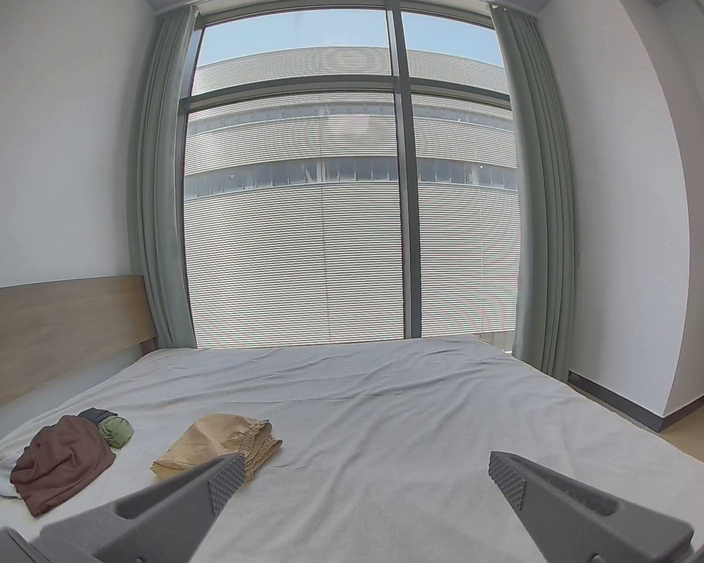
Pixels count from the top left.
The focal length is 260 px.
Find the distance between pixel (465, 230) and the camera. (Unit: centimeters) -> Approximately 154.5 cm.
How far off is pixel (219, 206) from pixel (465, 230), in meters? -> Approximately 1.534 m.
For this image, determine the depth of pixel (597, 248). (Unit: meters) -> Approximately 1.214 m.
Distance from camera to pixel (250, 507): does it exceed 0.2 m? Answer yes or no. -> Yes.
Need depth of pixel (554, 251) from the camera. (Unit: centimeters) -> Approximately 136.6 cm.
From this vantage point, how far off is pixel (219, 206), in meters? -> Approximately 1.560 m.
